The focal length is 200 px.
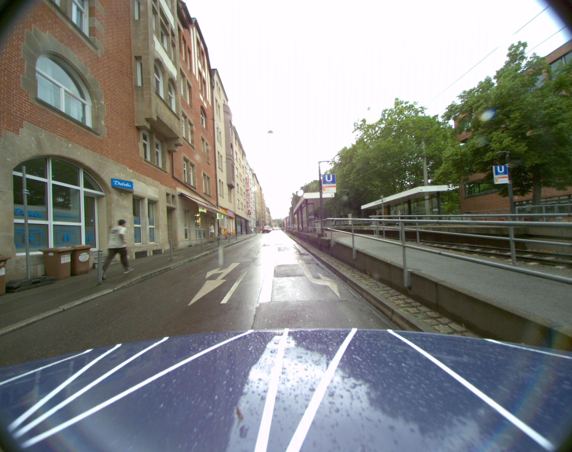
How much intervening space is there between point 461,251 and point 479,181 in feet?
89.4

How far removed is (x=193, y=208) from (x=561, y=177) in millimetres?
27001

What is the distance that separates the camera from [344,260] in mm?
6808

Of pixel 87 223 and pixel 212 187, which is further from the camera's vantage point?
pixel 212 187

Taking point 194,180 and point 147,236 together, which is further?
point 194,180

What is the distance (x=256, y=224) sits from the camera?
204 ft

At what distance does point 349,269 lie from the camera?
6362mm

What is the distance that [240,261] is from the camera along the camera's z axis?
9.92 metres

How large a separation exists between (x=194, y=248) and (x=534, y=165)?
23.6 metres

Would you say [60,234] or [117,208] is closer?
[60,234]

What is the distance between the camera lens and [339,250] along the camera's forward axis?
24.4ft

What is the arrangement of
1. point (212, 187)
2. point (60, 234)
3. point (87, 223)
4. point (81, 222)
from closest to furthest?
point (60, 234) < point (81, 222) < point (87, 223) < point (212, 187)

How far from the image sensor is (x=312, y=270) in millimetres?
7456

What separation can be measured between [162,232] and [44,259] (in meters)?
6.14

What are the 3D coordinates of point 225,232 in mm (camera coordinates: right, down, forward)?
(-7339, 574, 24037)

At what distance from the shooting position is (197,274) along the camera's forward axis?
24.4 ft

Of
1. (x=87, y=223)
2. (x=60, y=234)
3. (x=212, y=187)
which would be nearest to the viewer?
(x=60, y=234)

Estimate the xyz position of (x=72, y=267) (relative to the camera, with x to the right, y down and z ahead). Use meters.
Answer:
(-6.50, 1.19, 6.09)

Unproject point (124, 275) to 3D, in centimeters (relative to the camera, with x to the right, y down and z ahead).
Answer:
(-506, 146, 627)

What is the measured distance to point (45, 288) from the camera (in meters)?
5.20

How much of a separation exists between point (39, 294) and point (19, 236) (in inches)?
73.8

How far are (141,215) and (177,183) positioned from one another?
4261mm

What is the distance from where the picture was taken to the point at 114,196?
832 centimetres
